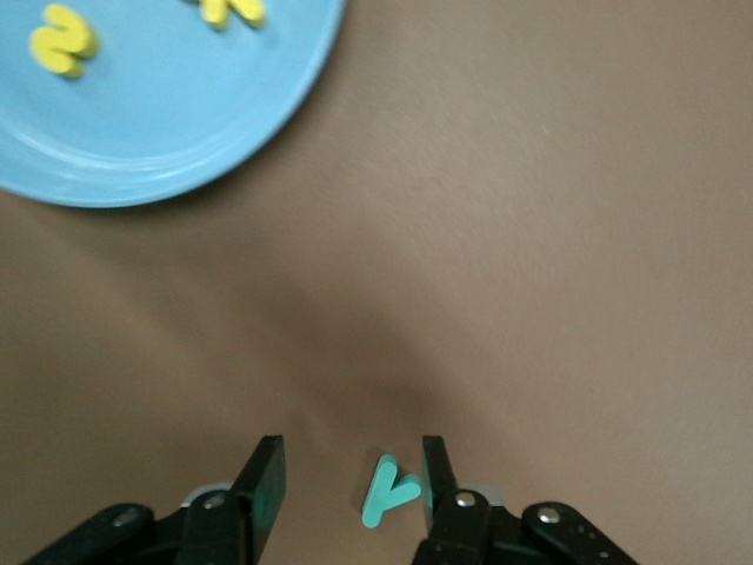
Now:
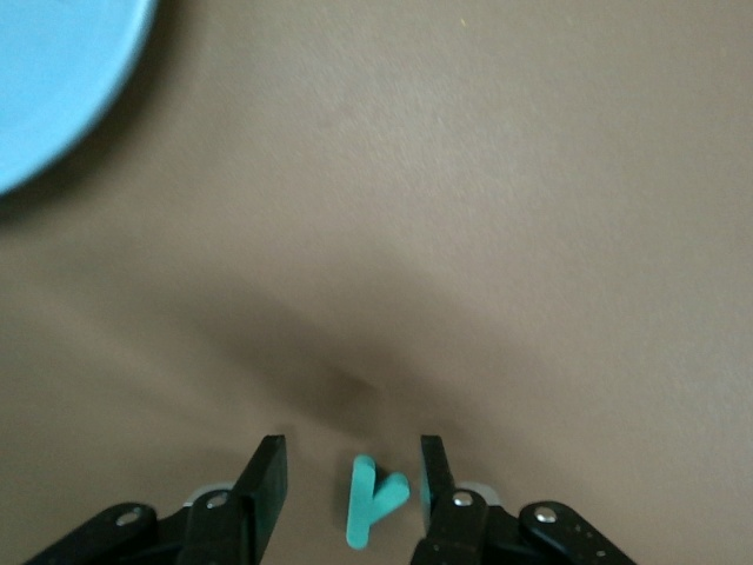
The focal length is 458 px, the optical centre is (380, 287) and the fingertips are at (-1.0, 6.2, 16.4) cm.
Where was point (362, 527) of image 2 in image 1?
[377, 513]
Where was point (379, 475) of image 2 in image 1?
[400, 471]
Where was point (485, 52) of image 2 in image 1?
[557, 155]
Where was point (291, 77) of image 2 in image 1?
[398, 144]
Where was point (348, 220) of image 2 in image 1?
[418, 267]
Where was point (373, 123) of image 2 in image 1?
[456, 194]
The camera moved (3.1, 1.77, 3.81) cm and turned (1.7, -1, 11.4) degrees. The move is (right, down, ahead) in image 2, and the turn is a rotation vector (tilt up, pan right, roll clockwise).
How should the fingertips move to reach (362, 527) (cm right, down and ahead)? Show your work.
In image 1: (377, 513)
Lens distortion: small
Corrected for the turn = (377, 513) rotated by (-1.7, 1, -11.4) degrees = (432, 526)
Disparity in x = 432 − 362 = 70 px
Pixels from centre = 432 − 380 = 52 px
Depth = (focal length × move right − pixels from centre × move ahead) ÷ disparity = (458 × 3.1 − 52 × 3.81) ÷ 70 = (1419.8 − 198.12) ÷ 70 = 1221.68 ÷ 70 = 17.5 cm
Right of the camera = (x − centre x) × depth ÷ focal length = (362 − 380) × 17.5 ÷ 458 = -0.7 cm
Down from the camera = (y − centre y) × depth ÷ focal length = (527 − 287) × 17.5 ÷ 458 = 9.2 cm
From the fingertips = (right, down, depth) − fingertips = (-0.7, 9.2, 17.5) − (-1.0, 6.2, 16.4) = (0.3, 3.0, 1.1) cm
Between the fingers? no
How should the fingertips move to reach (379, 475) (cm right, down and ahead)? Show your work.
In image 1: (400, 471)
Lens distortion: small
Corrected for the turn = (400, 471) rotated by (-1.7, 1, -11.4) degrees = (446, 479)
Disparity in x = 446 − 379 = 67 px
Pixels from centre = 446 − 380 = 66 px
Depth = (focal length × move right − pixels from centre × move ahead) ÷ disparity = (458 × 3.1 − 66 × 3.81) ÷ 67 = (1419.8 − 251.46) ÷ 67 = 1168.34 ÷ 67 = 17.4 cm
Right of the camera = (x − centre x) × depth ÷ focal length = (379 − 380) × 17.4 ÷ 458 = 0.0 cm
Down from the camera = (y − centre y) × depth ÷ focal length = (475 − 287) × 17.4 ÷ 458 = 7.1 cm
From the fingertips = (right, down, depth) − fingertips = (0.0, 7.1, 17.4) − (-1.0, 6.2, 16.4) = (1.0, 0.9, 1.0) cm
Between the fingers? maybe
